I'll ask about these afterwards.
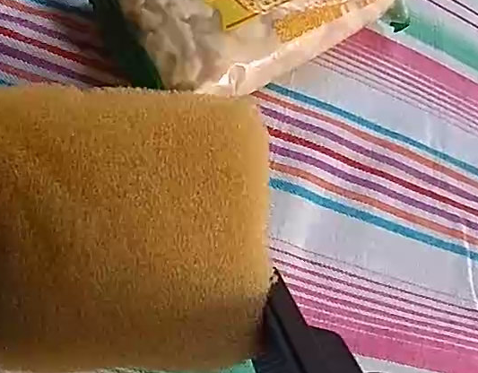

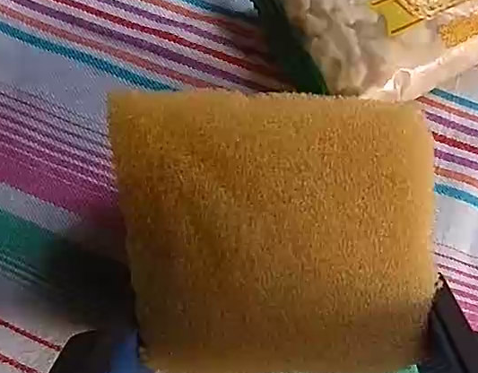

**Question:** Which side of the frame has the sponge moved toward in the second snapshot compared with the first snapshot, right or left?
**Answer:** Right.

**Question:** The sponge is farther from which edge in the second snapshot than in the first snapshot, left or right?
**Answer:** Left.

